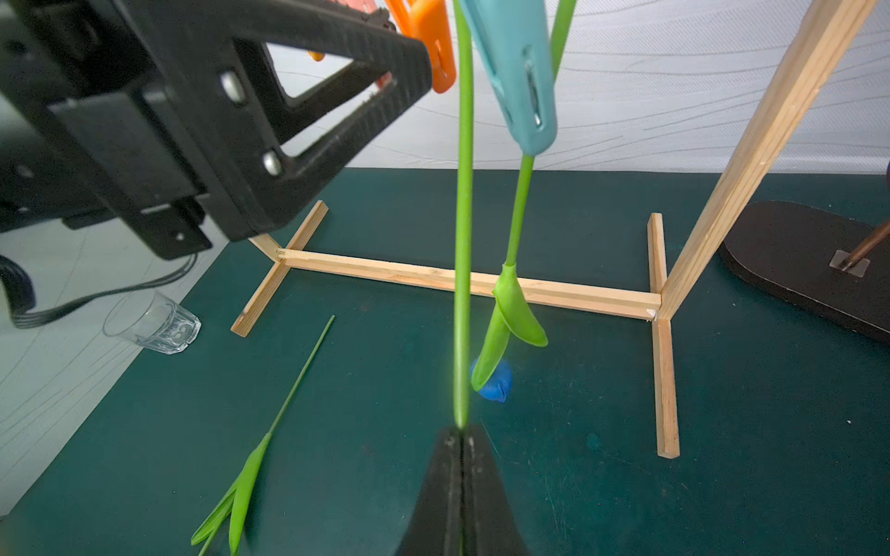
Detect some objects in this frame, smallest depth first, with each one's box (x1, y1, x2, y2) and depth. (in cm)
1. wooden rack: [231, 0, 876, 458]; 32.7 cm
2. clear drinking glass: [102, 290, 201, 354]; 48.5 cm

